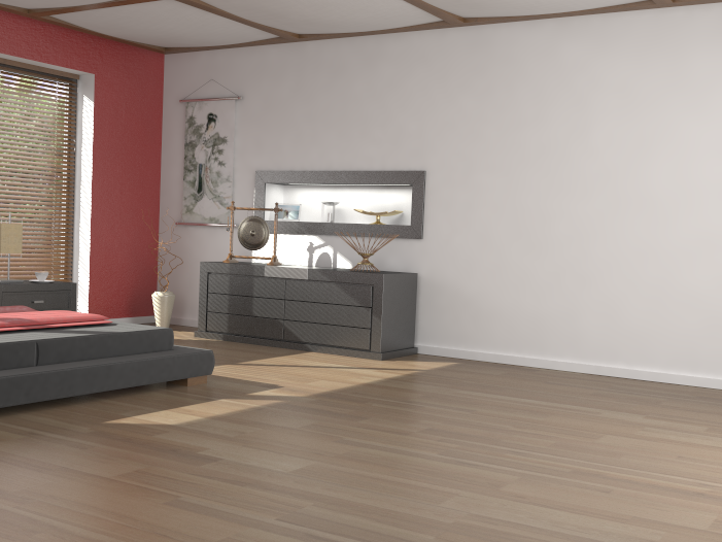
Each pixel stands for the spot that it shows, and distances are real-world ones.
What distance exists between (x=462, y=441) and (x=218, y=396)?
143cm

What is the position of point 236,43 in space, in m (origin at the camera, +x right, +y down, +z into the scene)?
(-1.01, -1.83, 7.39)

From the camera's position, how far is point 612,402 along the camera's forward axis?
16.7 ft

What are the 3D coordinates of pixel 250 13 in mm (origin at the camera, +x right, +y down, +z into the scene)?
(-756, -1761, 6284)

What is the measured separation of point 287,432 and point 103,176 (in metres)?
4.43

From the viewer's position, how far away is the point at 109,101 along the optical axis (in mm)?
7697

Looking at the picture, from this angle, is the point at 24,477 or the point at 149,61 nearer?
the point at 24,477

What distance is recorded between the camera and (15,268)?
23.6 feet

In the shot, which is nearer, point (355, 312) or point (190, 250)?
point (355, 312)

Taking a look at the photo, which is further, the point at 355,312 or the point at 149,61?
the point at 149,61

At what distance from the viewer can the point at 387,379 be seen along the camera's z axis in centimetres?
554

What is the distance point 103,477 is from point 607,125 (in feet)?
14.0

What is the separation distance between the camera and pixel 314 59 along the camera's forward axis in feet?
24.1

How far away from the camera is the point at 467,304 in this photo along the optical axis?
21.9 ft

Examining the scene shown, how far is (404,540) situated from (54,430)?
184 centimetres

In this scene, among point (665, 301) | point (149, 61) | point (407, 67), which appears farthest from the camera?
point (149, 61)

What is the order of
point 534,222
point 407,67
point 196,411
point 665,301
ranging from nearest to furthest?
point 196,411 → point 665,301 → point 534,222 → point 407,67

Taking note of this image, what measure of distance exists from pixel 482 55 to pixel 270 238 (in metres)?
2.31

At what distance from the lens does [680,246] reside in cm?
588

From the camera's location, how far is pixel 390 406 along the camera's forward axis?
4661 millimetres

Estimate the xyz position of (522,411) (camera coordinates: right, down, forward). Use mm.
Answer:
(830, 722, 4682)

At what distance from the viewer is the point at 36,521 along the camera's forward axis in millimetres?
2612

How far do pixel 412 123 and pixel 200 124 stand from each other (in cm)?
210
